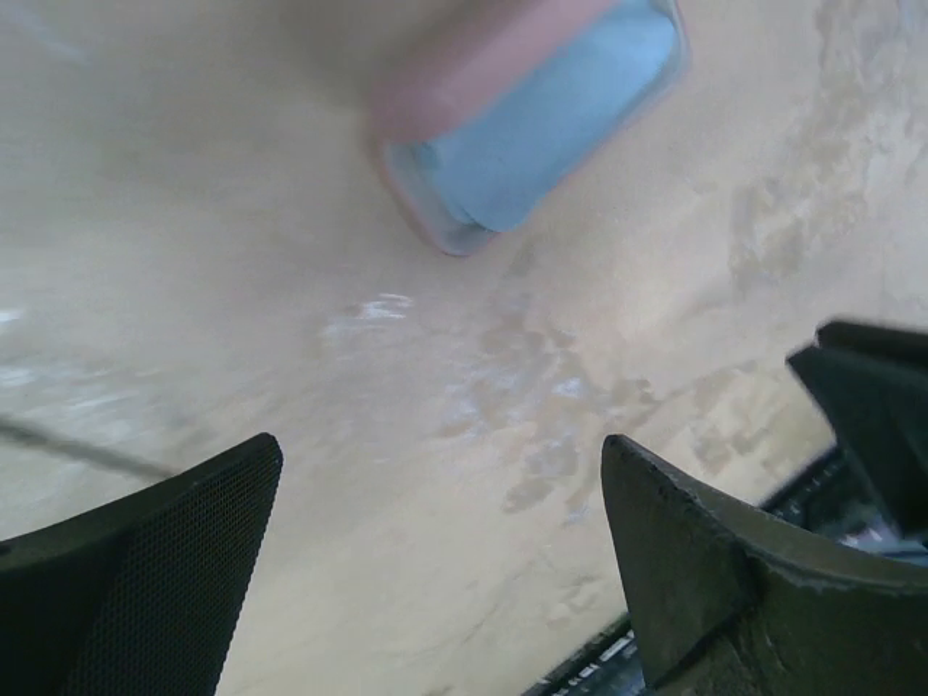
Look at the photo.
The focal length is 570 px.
For the next grasp on the pink case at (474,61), shift left or shift right?

right

Teleop check — nudging the hand 12 inches forward, would it still be short of the light blue cloth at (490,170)?

no

The light blue cloth is to the right of the end effector, true?

yes

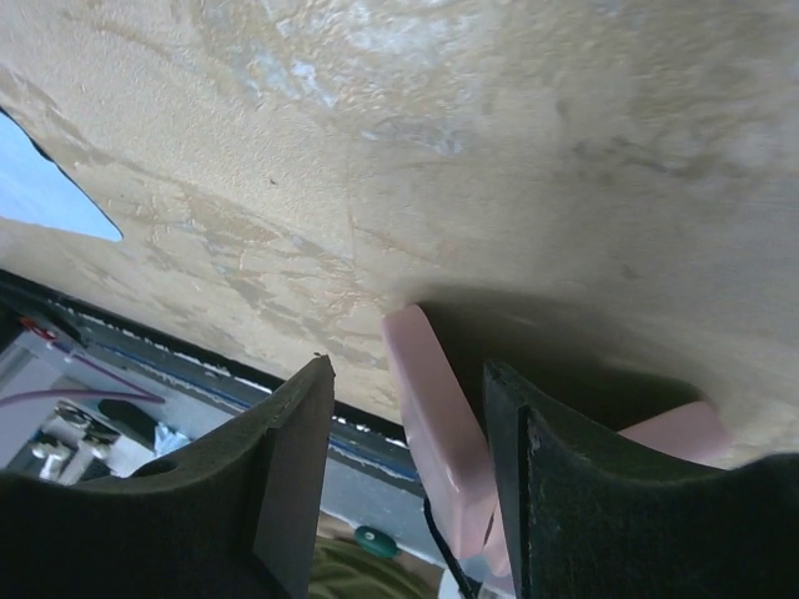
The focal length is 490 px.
For the next grasp on the light blue cloth at (38,194), shift left or shift right?

left

Teleop check — nudging the hand 7 inches forward, would it still be short of the light blue cloth at (38,194)?

no

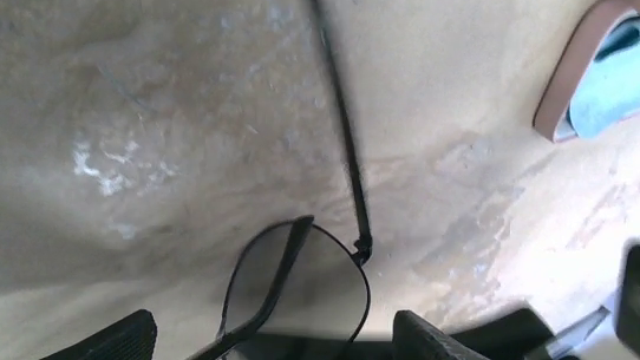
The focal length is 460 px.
For the next grasp on the light blue cloth at (627,77), shift left or shift right?

right

Teleop check — nudging the hand 9.6 inches forward, would it still be short of the light blue cloth at (627,77)?

no

